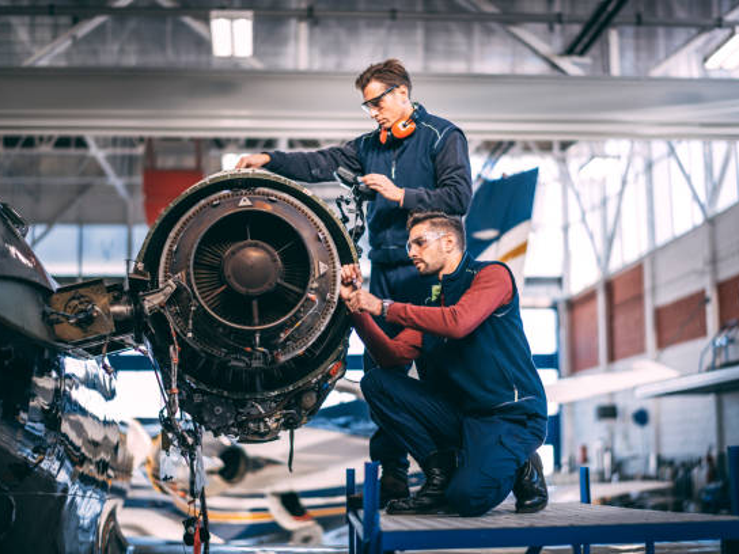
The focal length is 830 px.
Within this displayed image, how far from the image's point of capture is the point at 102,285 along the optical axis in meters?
2.58

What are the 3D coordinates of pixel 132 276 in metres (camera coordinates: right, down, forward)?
(-0.78, 0.00, 2.74)

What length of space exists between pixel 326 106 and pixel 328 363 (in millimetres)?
7031

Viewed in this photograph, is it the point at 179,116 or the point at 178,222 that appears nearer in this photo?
the point at 178,222

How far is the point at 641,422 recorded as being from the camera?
69.9 feet

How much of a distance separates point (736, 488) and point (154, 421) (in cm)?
713

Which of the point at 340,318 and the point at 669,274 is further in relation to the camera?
the point at 669,274

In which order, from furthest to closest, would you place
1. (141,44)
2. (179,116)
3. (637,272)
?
(637,272)
(141,44)
(179,116)

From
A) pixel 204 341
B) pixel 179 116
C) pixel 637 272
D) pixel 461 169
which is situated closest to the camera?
pixel 204 341

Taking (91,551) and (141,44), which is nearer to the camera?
(91,551)

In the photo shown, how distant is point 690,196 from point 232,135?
13.8 m

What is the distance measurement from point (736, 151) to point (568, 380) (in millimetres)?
6993

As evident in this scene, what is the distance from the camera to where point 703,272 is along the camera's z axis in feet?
62.0

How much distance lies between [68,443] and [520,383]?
5.31 ft

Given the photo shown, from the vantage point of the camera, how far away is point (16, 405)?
221 centimetres

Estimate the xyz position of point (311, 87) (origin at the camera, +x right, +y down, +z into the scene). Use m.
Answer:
(-0.68, -2.22, 9.69)

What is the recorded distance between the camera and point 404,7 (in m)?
18.4

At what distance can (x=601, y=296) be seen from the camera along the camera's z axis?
25.1 metres

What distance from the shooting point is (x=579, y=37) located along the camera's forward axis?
44.7ft

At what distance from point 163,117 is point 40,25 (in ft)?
35.9

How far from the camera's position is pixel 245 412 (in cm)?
297

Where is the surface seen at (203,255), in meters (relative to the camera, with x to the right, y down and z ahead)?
(-0.58, -0.07, 2.91)

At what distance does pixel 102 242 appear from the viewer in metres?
25.8
